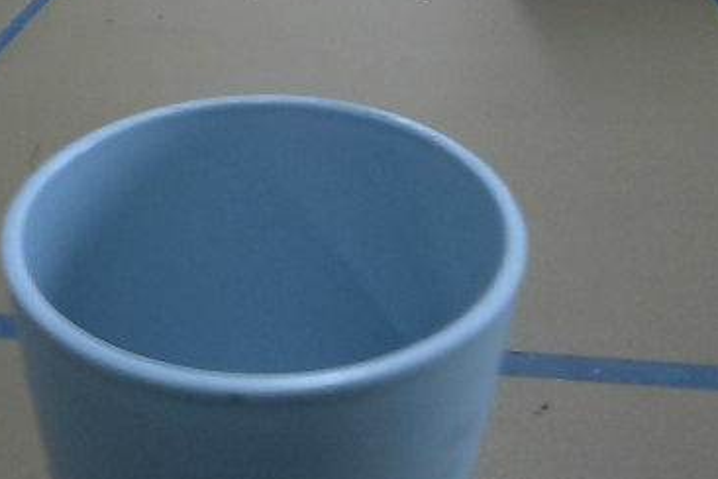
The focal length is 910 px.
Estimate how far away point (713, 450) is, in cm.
23.6
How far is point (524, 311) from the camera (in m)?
0.29
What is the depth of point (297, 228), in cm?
17.3
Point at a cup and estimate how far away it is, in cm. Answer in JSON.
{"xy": [265, 283], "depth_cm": 17.5}
